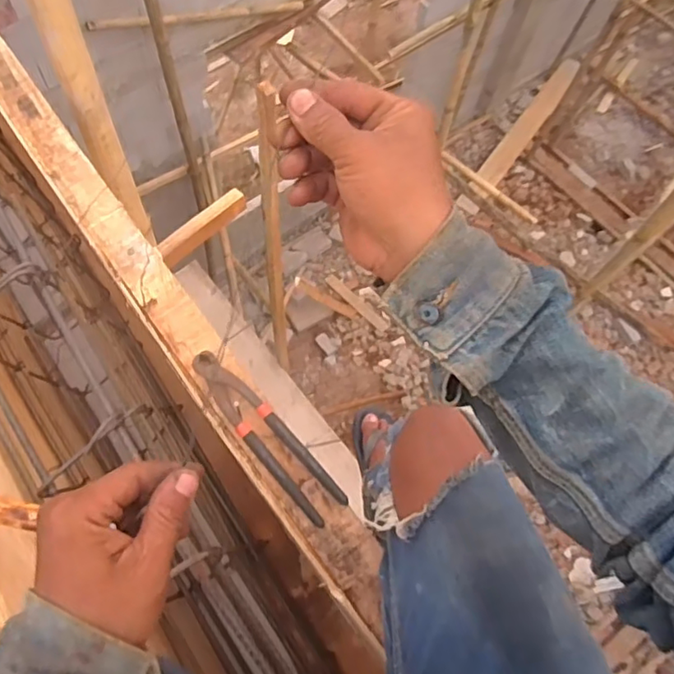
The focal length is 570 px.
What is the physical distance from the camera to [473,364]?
0.285 meters

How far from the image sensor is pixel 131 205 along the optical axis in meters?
1.008

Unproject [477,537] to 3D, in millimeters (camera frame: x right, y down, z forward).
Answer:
(114, 165, 497)

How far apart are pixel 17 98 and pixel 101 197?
0.214 meters

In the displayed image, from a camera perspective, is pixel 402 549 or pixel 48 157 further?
pixel 48 157

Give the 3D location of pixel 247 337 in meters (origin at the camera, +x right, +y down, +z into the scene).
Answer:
(-0.431, -0.002, 2.685)

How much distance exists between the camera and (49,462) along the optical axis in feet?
2.548

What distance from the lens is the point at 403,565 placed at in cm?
51.6

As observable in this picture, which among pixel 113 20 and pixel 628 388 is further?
pixel 113 20

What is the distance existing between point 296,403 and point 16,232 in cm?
162.2

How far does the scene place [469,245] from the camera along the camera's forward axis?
0.292 m

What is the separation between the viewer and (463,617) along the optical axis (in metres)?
0.458

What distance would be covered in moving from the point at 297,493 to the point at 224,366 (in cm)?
15.6

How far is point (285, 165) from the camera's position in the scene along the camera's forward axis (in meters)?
0.310

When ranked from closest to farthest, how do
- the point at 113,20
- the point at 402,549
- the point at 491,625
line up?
the point at 491,625 < the point at 402,549 < the point at 113,20

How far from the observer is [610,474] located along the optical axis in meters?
0.309

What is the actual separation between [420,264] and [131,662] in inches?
9.23

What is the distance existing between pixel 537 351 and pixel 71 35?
2.337 feet

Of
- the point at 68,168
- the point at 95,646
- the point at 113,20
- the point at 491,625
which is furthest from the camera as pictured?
the point at 113,20

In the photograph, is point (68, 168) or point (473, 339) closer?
point (473, 339)

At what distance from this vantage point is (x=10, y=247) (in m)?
1.198

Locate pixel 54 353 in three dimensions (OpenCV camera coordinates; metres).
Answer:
(-0.586, 0.034, 1.130)
